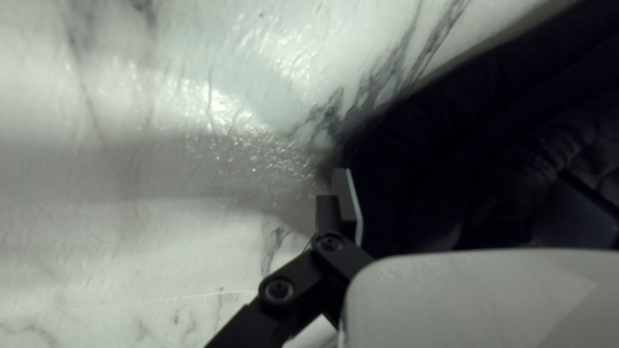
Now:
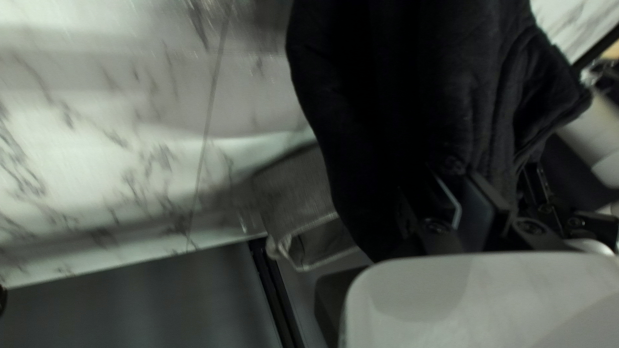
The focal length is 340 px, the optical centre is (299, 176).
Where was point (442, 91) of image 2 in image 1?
moved
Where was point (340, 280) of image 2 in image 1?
on the gripper
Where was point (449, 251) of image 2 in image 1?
on the gripper
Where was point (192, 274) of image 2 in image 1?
out of view
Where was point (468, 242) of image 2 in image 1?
on the gripper
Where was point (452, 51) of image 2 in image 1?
moved
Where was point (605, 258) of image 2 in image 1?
on the gripper
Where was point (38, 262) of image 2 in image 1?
out of view
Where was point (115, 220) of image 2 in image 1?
out of view
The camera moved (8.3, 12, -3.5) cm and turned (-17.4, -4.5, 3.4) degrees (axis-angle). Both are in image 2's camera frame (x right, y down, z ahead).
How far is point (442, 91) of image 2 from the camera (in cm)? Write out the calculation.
In image 1: it moved, so can't triangulate
Estimated depth ≈ 14.6 cm
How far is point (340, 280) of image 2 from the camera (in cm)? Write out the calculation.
In image 1: it moves with the camera, so can't triangulate
Estimated depth ≈ 10.2 cm
